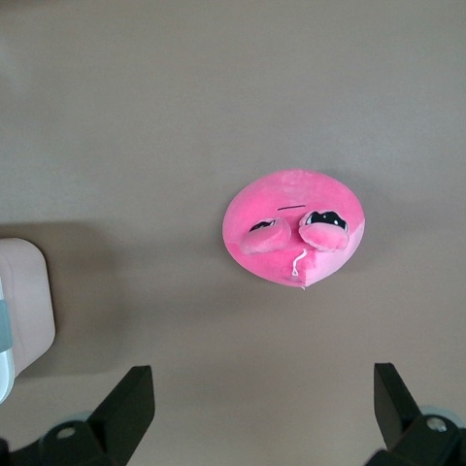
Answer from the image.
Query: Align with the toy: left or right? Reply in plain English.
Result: Right, I think.
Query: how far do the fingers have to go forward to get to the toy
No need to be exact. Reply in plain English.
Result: 28 cm more.
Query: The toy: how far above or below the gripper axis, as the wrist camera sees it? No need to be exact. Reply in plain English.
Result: I'd say 4 cm up.
